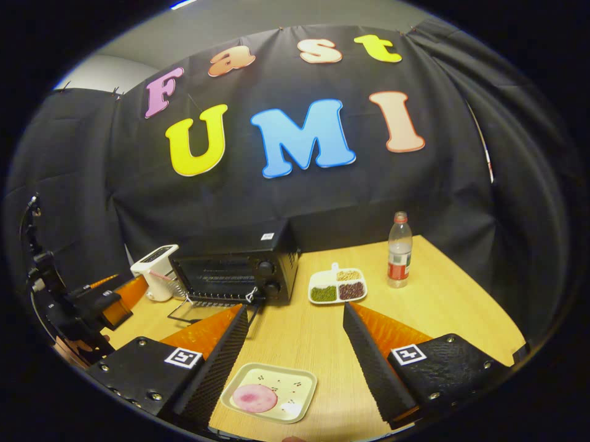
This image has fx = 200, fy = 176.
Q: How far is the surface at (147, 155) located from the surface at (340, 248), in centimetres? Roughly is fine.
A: 100 centimetres.
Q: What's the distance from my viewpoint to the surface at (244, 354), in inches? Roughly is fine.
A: 12 inches.
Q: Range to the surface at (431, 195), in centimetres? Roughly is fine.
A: 61 centimetres.
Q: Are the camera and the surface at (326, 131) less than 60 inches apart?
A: Yes.
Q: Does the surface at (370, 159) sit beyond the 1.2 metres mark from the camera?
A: No.
